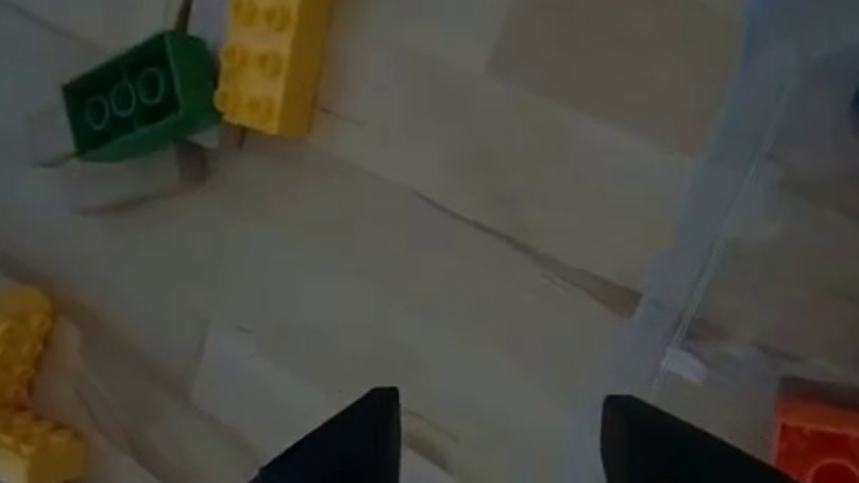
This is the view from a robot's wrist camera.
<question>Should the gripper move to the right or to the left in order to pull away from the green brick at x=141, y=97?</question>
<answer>Right</answer>
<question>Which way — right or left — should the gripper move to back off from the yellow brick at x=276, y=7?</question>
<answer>Right</answer>
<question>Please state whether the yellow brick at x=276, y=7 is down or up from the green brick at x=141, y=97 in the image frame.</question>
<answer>Up</answer>
